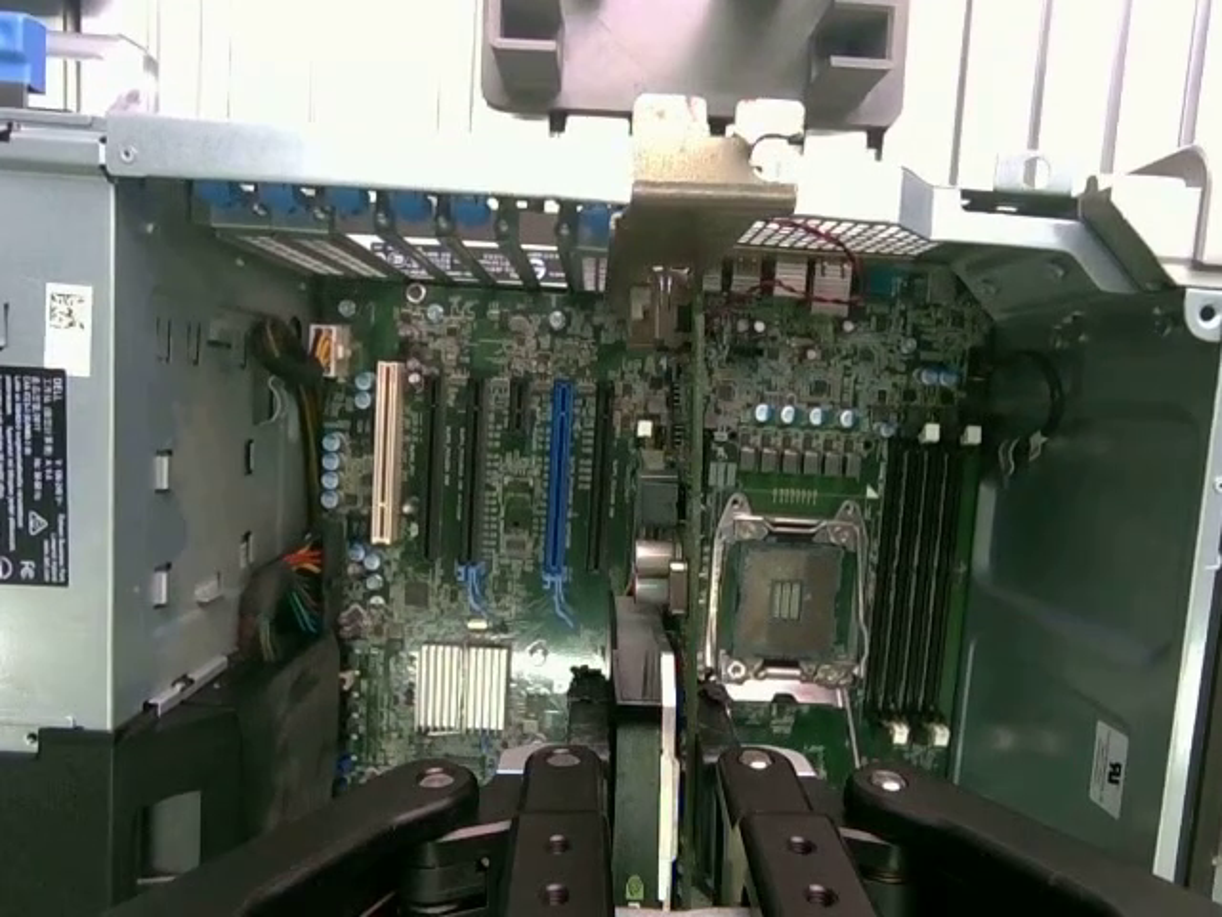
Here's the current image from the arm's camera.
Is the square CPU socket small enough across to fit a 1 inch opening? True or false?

false

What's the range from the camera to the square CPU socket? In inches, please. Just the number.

14.6

